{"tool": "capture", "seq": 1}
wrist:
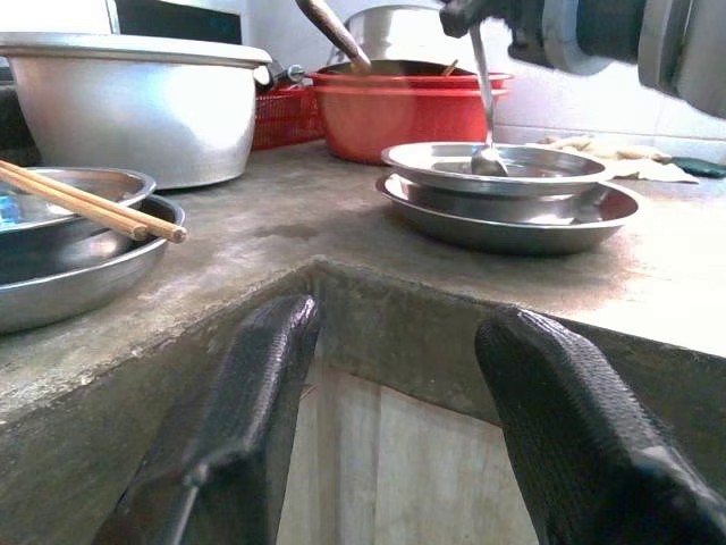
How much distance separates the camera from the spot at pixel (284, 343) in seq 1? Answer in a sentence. The spot at pixel (284, 343) in seq 1 sits 3.0 inches from the camera.
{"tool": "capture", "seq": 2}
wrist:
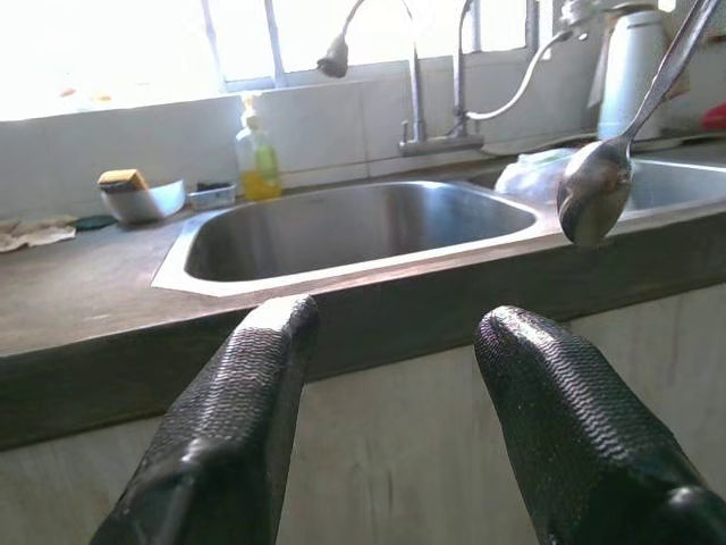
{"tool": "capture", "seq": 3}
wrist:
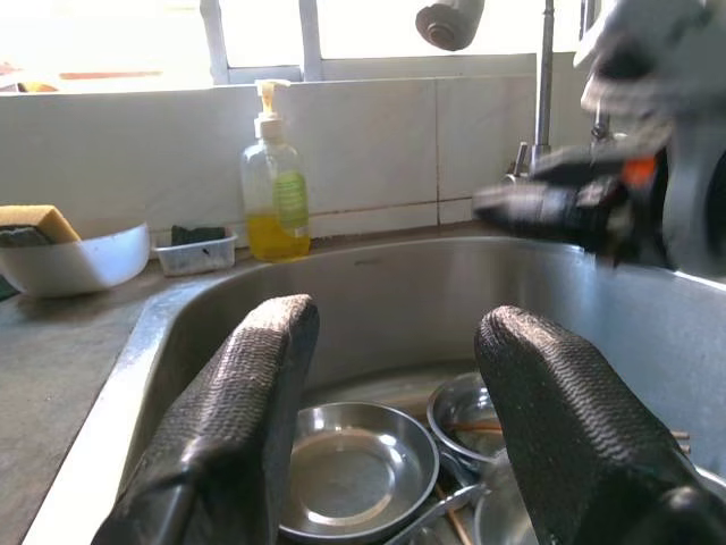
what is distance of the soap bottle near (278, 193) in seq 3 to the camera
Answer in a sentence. The soap bottle near (278, 193) in seq 3 appears at a camera distance of 19.3 inches.
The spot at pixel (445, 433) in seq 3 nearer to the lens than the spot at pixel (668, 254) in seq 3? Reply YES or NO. NO
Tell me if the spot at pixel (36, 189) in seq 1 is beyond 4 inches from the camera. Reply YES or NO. YES
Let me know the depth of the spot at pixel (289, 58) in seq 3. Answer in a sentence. Measured from the camera, the spot at pixel (289, 58) in seq 3 is 23.8 inches away.
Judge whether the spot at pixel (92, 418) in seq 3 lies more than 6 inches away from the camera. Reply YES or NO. YES
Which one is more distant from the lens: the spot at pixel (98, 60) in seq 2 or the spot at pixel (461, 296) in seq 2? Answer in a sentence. Of the pair the spot at pixel (98, 60) in seq 2 and the spot at pixel (461, 296) in seq 2, the one farther out is the spot at pixel (98, 60) in seq 2.
